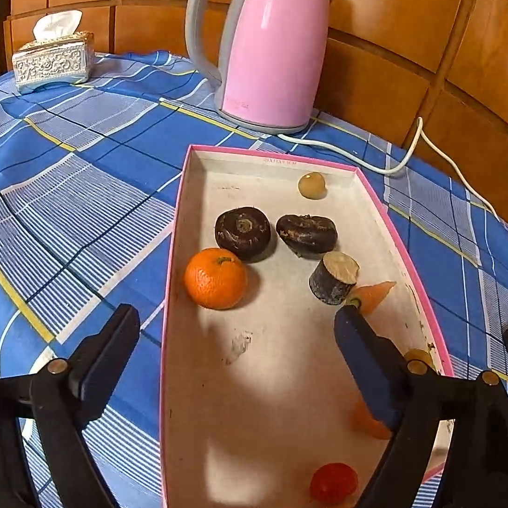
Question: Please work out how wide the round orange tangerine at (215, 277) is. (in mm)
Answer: 40 millimeters

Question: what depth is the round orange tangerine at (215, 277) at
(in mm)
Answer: 167 millimeters

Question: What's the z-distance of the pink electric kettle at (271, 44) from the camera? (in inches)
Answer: 11.5 inches

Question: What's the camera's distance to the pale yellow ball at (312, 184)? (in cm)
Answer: 27.8 centimeters

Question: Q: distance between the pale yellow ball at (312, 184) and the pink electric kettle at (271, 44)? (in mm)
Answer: 181 millimeters

